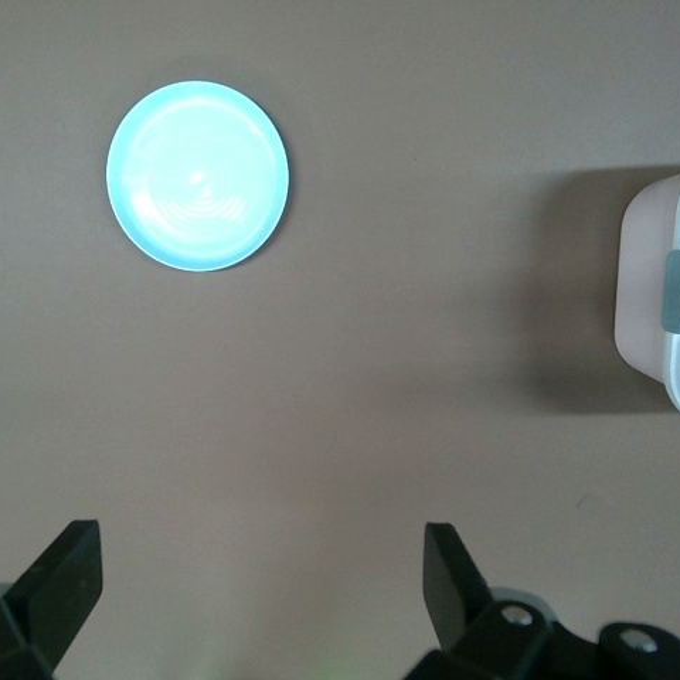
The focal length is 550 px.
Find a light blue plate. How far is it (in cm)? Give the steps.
Position in the image: (196, 163)
Edges: (197, 81), (197, 271)
Size in the image = 271 − 81 = 190 px
Real size ≈ 18.6 cm
Distance from the camera = focal length × real size ÷ size in the image = 550 × 18.6 ÷ 190 = 53.8 cm
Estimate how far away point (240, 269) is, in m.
0.584
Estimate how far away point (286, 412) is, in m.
0.611
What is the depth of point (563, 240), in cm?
56.3
